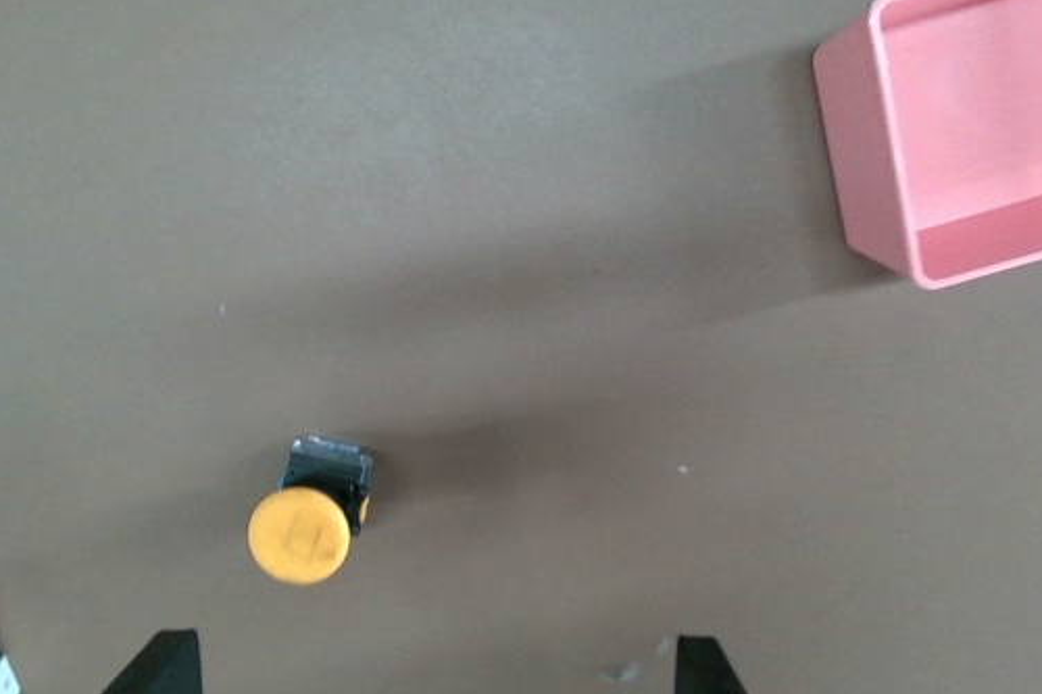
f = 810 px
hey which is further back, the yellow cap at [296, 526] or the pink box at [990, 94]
The pink box

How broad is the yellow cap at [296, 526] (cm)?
3.9 centimeters

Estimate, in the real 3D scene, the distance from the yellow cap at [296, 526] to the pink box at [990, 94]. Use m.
0.351 meters

